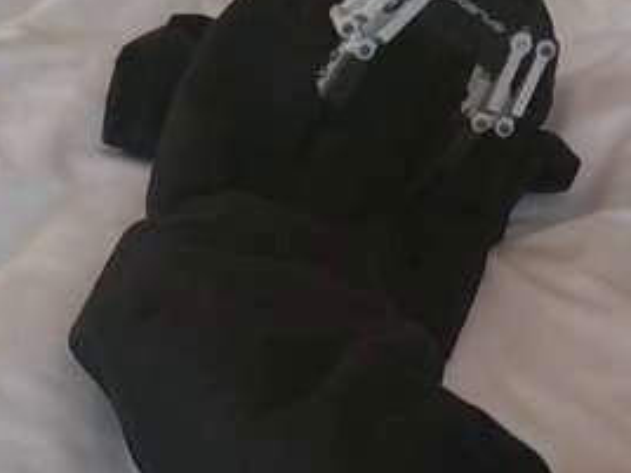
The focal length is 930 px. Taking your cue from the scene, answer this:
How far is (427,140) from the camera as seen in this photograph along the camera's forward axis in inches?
18.44

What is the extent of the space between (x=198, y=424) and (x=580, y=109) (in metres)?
0.444

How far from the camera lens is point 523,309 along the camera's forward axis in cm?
40.7

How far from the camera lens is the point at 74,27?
59.7cm

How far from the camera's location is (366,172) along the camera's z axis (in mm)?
439

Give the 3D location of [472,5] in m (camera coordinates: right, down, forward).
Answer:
(0.076, -0.110, 0.454)

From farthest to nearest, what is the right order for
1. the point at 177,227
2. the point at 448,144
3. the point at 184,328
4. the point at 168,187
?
1. the point at 448,144
2. the point at 168,187
3. the point at 177,227
4. the point at 184,328

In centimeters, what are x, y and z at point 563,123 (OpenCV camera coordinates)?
(16.2, -7.5, 60.3)

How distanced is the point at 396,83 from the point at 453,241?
0.097 m

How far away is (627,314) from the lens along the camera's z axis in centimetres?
41.1

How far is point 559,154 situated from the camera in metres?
0.514

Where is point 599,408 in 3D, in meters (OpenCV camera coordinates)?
(0.110, 0.067, 0.348)

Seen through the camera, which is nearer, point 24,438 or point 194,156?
point 24,438

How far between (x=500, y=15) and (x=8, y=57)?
0.260 m

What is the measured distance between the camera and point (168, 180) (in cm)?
39.7

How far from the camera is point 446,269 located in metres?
0.406

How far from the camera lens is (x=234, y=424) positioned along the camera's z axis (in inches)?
10.15

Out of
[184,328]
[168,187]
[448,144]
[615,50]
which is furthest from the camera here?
[615,50]

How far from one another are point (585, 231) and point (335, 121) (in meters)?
0.142

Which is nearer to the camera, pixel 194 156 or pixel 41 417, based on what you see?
pixel 41 417

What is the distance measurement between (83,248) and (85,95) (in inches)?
5.38

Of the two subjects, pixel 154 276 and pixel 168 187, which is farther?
pixel 168 187

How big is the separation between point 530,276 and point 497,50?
0.378 feet
